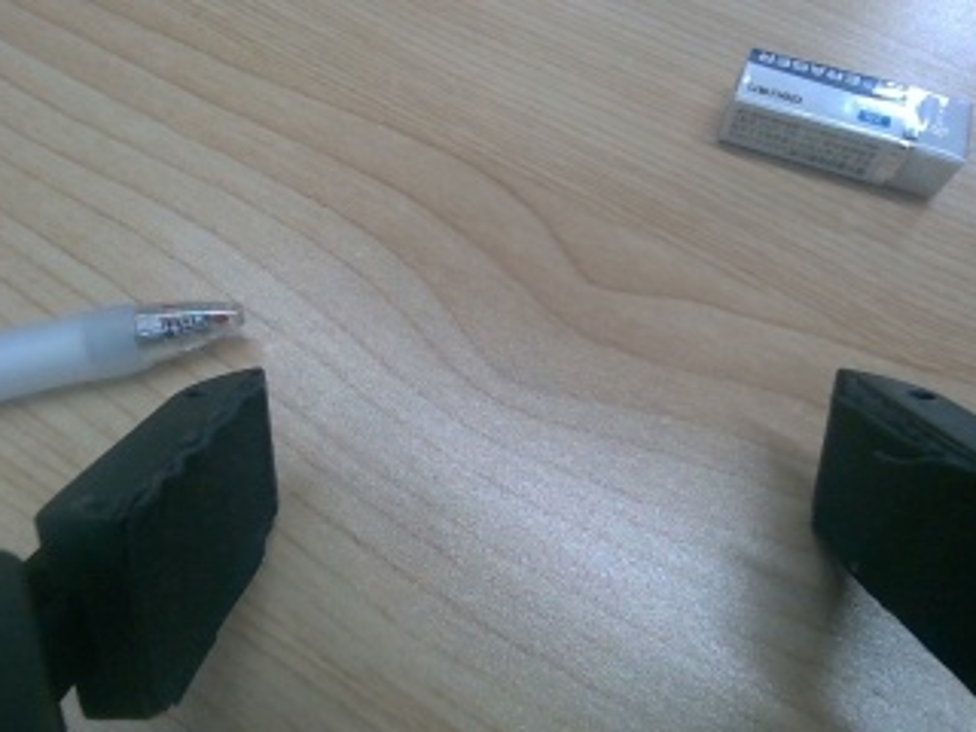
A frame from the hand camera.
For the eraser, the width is 19 mm.
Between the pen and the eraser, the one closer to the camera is the pen.
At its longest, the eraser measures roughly 43 mm.
